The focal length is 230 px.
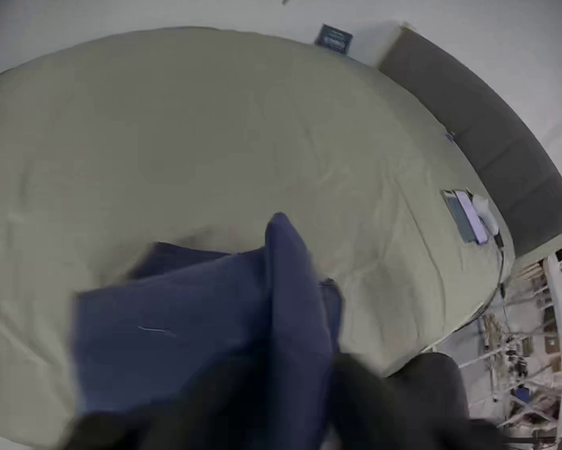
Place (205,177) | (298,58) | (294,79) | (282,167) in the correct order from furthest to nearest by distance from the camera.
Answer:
1. (298,58)
2. (294,79)
3. (282,167)
4. (205,177)

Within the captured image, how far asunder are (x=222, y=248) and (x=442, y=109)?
952 mm

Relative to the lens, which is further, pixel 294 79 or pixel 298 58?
pixel 298 58

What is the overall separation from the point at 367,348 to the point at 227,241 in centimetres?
19.4

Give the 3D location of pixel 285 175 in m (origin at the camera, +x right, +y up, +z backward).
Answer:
(0.006, 0.067, -0.303)

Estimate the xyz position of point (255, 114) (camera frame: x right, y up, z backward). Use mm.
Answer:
(-45, 189, -360)

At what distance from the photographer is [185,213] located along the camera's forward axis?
0.228 metres

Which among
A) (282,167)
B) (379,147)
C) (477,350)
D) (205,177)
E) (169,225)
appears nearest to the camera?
(169,225)

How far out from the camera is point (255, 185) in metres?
0.278

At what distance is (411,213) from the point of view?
0.363m

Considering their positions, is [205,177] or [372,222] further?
[372,222]

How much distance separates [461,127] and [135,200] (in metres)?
0.965

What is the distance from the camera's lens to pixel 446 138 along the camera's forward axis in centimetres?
63.0

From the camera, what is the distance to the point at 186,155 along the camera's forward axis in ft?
0.882

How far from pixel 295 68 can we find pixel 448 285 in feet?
2.107

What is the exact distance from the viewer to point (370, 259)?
0.916 ft

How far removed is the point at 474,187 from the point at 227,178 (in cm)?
71.9

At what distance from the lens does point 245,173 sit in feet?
0.930

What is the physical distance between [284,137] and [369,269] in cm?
23.7

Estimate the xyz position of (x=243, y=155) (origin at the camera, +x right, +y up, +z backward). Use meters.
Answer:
(-0.051, 0.095, -0.299)

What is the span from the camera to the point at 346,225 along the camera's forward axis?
0.294 metres

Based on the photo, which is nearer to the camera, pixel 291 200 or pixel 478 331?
pixel 291 200

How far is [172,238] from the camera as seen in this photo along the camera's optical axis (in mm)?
210
